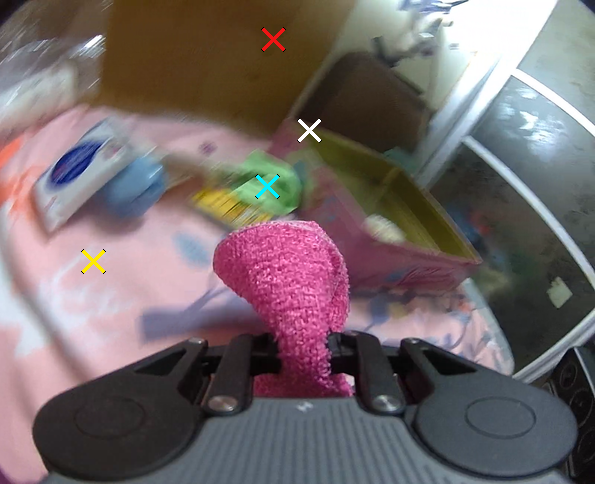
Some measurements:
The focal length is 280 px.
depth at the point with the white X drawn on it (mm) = 468
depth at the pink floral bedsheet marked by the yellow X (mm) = 164
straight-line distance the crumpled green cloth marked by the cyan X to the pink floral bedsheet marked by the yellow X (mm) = 213
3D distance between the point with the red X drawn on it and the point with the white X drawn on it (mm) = 184
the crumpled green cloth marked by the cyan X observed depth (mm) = 322
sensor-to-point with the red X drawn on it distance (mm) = 350
